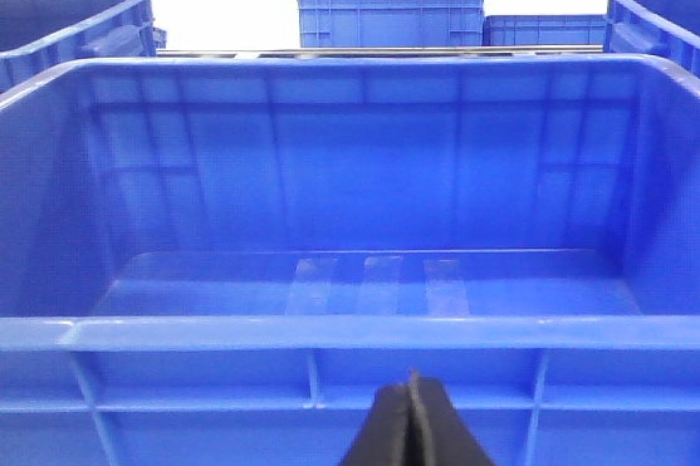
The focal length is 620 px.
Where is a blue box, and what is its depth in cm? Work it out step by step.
Pixel: (333, 20)
Edges: (299, 20), (483, 20)
Apparent size = 483 − 299 = 184 px
True size ≈ 41.2 cm
Depth = focal length × true size / apparent size = 620 × 41.2 / 184 = 138.8 cm
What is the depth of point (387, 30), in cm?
139.8
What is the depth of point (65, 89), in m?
0.42
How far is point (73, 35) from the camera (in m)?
0.54
